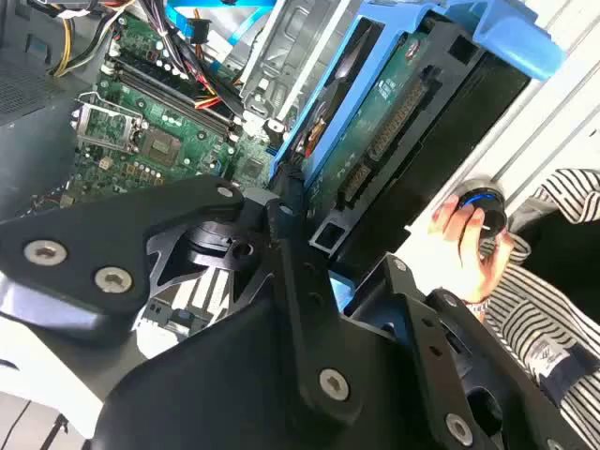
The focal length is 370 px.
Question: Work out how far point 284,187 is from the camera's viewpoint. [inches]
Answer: 5.7 in

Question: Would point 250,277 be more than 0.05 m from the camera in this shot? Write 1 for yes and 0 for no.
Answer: 1

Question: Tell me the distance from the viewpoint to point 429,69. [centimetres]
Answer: 10.1 cm

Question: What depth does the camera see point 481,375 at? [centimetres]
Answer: 9.6 cm

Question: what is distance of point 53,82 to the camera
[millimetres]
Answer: 392 mm

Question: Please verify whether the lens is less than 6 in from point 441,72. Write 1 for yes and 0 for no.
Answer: 1

